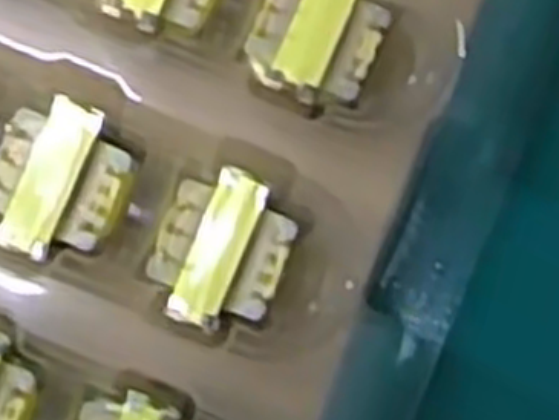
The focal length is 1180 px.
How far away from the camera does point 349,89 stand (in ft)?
0.501

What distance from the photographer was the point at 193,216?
150 mm

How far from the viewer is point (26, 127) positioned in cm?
15.1

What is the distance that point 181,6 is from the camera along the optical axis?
0.152 m

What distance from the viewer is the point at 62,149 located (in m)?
0.149

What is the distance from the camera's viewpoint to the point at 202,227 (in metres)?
0.148

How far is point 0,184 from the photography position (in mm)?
152

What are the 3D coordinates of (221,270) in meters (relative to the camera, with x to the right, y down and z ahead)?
(-0.007, 0.007, 0.148)

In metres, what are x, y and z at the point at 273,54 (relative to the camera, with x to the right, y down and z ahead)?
(-0.001, -0.020, 0.151)

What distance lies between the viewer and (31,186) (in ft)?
0.489

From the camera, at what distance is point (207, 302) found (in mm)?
148

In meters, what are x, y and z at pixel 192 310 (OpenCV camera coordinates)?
(-0.011, 0.012, 0.148)
